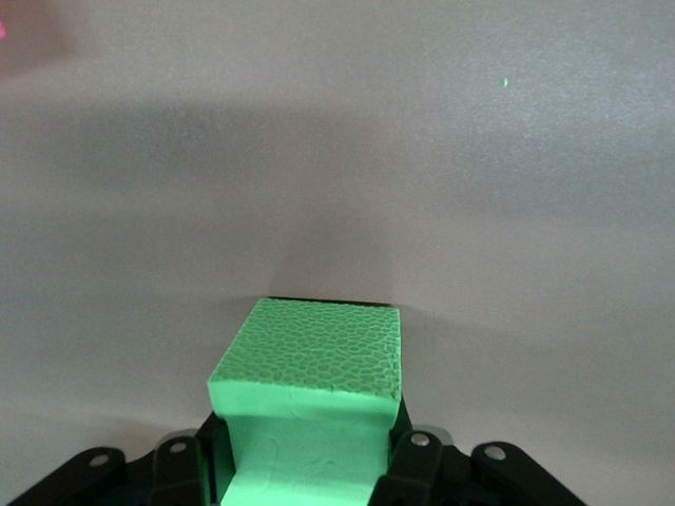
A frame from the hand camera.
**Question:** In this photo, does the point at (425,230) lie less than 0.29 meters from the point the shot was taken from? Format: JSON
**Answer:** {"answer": true}

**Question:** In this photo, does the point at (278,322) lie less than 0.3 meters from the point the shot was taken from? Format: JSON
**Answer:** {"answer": true}

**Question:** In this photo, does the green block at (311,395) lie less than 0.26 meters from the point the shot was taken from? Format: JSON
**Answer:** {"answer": true}

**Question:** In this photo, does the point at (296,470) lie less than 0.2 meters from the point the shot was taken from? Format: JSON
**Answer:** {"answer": true}

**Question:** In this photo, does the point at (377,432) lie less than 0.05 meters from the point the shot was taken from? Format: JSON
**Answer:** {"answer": false}

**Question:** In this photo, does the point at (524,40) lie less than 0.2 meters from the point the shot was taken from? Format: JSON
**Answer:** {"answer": true}

